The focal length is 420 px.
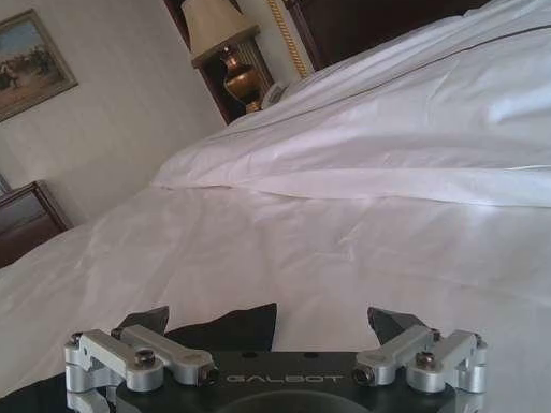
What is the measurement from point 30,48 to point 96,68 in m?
0.48

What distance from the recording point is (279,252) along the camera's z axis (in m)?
0.42

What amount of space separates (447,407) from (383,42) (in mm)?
1703

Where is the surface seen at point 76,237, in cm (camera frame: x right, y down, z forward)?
(-57.8, 9.1, 118.6)

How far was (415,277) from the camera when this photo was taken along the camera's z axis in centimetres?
29.0

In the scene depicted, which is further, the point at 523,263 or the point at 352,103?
the point at 352,103

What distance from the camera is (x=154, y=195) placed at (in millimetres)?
1227

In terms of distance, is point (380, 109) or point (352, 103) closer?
point (380, 109)

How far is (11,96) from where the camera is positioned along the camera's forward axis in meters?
3.06

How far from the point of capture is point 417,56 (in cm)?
59.6

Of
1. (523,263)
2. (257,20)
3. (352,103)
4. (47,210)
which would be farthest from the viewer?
(47,210)

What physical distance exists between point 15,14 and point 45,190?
4.357 ft

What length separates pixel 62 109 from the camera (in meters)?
3.22

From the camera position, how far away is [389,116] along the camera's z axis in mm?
488

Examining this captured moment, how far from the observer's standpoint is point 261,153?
26.99 inches

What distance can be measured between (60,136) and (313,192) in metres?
3.25

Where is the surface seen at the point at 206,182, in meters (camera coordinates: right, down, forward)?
(-0.159, -0.054, 0.964)

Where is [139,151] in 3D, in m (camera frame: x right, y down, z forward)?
(-1.145, -0.458, 3.480)

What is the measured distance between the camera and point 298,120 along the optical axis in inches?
28.72

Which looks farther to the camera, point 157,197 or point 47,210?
point 47,210

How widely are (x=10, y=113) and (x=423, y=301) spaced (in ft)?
11.76

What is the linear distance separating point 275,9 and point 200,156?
4.829ft

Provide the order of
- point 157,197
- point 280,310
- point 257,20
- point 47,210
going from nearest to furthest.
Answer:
point 280,310
point 157,197
point 257,20
point 47,210
